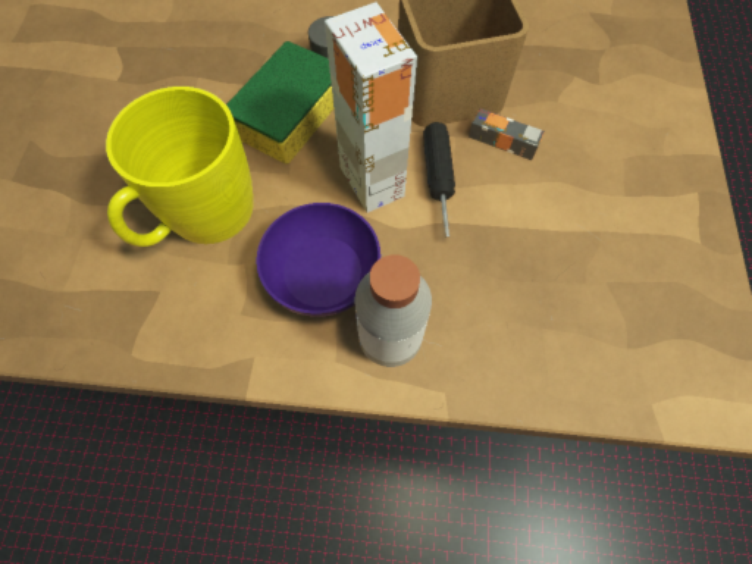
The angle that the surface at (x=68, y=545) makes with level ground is 0°.
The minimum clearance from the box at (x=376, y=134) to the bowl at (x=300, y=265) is 0.8 inches.
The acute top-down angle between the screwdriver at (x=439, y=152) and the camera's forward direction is 2°.
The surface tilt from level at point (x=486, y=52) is 90°.
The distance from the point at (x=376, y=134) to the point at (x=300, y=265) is 5.1 inches.
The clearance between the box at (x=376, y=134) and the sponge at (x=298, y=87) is 1.7 inches.
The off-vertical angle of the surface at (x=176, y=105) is 0°.
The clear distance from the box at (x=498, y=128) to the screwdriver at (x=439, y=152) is 0.8 inches.
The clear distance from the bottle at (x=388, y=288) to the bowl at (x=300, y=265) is 0.2 inches.
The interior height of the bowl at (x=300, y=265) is 1.2 inches.
